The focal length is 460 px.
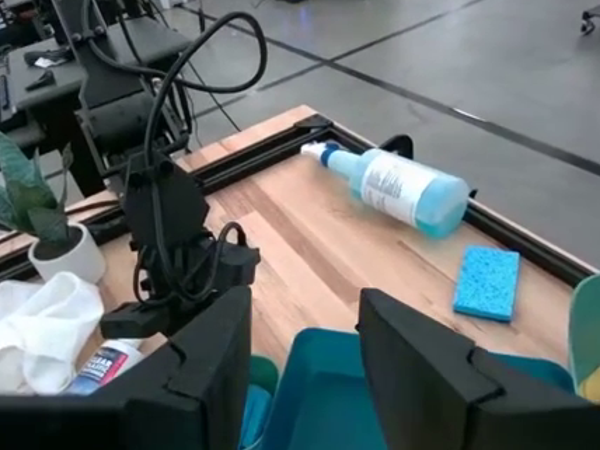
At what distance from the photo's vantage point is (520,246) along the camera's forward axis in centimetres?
61.7

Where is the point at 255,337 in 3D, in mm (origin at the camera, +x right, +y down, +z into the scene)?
(-57, 143, 578)

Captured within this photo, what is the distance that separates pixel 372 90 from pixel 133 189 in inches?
115.79

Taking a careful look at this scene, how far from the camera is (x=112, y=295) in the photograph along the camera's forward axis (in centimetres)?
67.6

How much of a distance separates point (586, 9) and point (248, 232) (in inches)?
153.09

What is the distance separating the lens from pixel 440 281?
60.5 cm

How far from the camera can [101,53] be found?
415mm

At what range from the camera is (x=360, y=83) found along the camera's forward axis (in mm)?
3220

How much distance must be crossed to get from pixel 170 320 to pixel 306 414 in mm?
185

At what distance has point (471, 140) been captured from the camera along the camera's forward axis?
2.438 metres

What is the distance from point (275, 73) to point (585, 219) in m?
2.506

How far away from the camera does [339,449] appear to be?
0.453m

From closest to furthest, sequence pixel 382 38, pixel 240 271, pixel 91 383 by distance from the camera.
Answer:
1. pixel 240 271
2. pixel 91 383
3. pixel 382 38

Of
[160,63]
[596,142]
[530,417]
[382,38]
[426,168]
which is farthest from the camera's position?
[382,38]

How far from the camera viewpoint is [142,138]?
40.3 cm

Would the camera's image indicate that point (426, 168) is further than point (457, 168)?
No

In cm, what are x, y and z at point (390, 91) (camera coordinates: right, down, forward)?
(58.5, -87.3, 304.7)

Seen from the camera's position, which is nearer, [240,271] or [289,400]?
[240,271]

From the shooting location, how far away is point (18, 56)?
1315 millimetres

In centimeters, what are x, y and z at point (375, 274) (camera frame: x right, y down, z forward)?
(10.1, 6.7, 63.1)

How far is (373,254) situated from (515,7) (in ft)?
12.938

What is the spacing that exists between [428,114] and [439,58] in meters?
0.827

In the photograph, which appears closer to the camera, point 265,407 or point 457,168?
point 265,407
